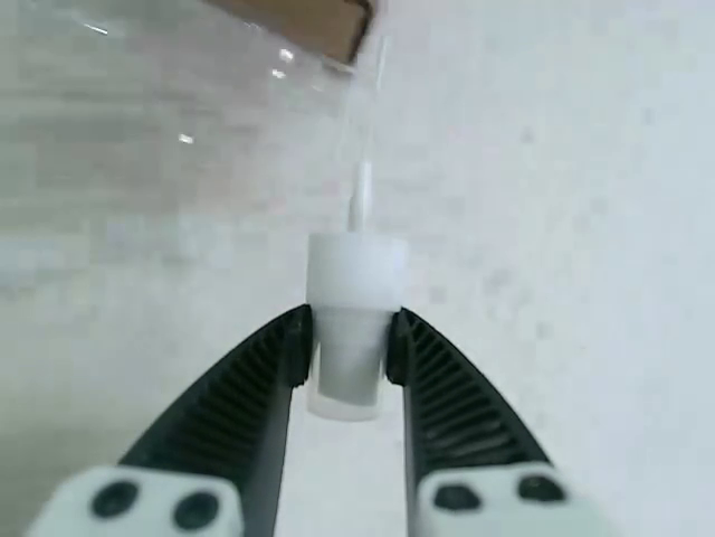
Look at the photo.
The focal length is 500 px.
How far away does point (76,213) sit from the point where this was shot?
22.1 centimeters.
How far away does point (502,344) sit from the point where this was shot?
27.7 centimeters.
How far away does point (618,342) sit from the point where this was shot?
30.2 centimeters.
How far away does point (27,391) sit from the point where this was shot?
21.6 centimeters.
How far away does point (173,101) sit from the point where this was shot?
23.7 centimeters.
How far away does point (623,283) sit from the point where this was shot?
30.5 centimeters.
